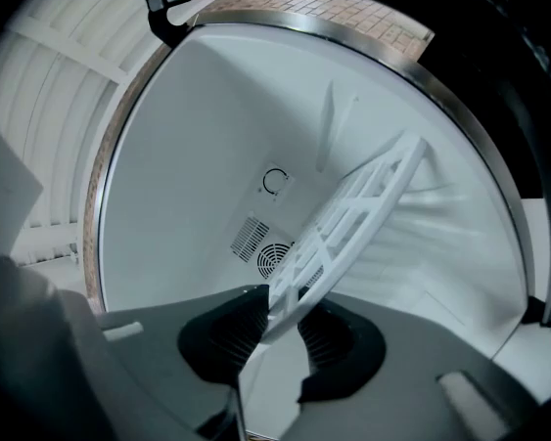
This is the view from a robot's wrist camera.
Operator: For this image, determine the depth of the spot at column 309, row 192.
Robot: Its depth is about 24.2 cm.
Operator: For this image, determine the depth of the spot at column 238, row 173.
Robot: Its depth is about 24.0 cm.
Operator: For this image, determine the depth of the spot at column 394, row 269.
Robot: Its depth is about 22.4 cm.
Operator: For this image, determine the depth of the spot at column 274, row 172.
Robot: Its depth is about 24.9 cm.
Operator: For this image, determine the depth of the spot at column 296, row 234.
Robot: Its depth is about 25.6 cm.
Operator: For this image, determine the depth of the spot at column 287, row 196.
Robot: Its depth is about 25.1 cm.
